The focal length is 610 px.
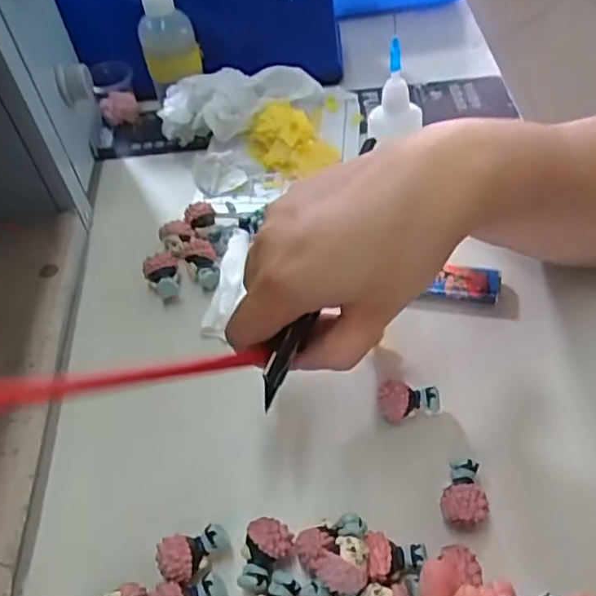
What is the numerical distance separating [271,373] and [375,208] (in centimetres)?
7.8

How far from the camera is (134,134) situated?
48.3 centimetres

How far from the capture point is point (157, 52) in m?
0.441

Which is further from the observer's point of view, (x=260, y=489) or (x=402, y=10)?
(x=402, y=10)

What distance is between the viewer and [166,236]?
37.7cm

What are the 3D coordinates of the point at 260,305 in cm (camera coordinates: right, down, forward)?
(-1.4, 0.3, 24.1)

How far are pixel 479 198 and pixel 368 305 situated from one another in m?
0.060

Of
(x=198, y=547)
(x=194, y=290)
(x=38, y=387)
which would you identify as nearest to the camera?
(x=38, y=387)

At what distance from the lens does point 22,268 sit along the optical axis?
36.7 cm

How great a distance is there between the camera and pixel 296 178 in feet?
1.382

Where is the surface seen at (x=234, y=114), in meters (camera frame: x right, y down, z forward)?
(-0.044, -0.128, 0.446)

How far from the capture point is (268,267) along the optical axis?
238 mm

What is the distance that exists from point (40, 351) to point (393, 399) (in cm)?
18.4

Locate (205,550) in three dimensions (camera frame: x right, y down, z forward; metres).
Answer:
(-0.039, 0.106, 0.247)

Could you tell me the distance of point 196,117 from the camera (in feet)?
1.449

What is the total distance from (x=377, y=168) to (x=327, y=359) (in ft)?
0.266

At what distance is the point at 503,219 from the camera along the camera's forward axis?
0.258 metres

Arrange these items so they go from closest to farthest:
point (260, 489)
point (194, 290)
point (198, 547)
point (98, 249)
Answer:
point (198, 547) → point (260, 489) → point (194, 290) → point (98, 249)

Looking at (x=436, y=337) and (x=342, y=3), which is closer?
(x=436, y=337)

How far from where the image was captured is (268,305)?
9.47 inches

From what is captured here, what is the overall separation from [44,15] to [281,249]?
0.257 metres

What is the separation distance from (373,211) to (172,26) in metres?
0.286
